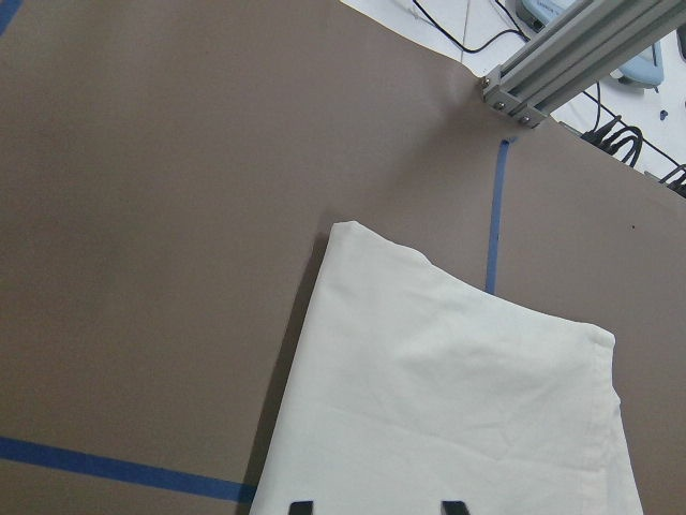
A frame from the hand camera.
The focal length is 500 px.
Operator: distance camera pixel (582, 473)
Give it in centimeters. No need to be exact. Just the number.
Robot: 41
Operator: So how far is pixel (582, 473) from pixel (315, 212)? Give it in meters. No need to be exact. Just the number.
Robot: 0.30
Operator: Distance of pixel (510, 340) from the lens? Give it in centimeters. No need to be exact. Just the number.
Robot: 41
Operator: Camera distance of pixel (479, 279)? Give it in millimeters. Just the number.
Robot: 420
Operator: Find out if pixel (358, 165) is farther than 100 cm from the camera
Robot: No
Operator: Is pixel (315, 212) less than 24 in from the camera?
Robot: Yes
